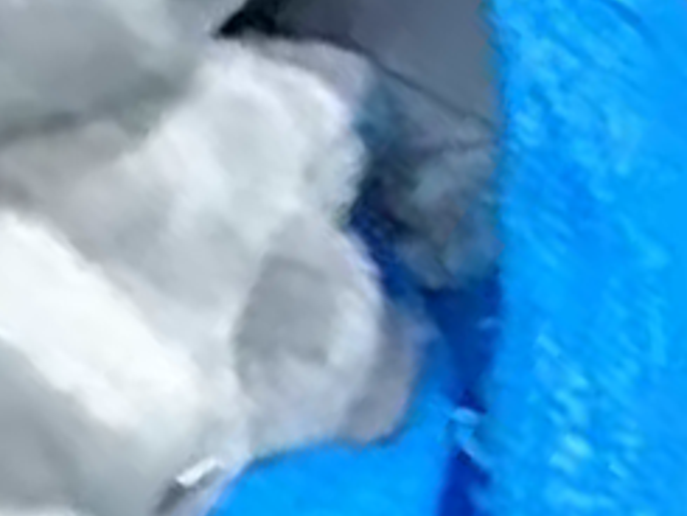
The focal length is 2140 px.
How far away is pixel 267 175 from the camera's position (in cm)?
42.1

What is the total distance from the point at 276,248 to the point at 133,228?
29 millimetres

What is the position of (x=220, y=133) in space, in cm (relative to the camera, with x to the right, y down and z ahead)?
(-2.4, -2.4, 42.3)

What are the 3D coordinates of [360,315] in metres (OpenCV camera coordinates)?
(0.003, 0.011, 0.421)

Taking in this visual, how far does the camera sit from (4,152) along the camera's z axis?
1.342 feet

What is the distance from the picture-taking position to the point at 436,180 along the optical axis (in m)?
0.52

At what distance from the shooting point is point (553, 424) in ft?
1.31

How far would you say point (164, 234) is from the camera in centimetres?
40.1

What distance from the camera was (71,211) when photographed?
1.333 ft

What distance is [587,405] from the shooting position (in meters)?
0.41

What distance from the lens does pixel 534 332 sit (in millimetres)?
410

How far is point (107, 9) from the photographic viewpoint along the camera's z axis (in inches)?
15.30

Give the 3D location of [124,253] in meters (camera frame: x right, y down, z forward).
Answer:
(-0.040, -0.001, 0.400)
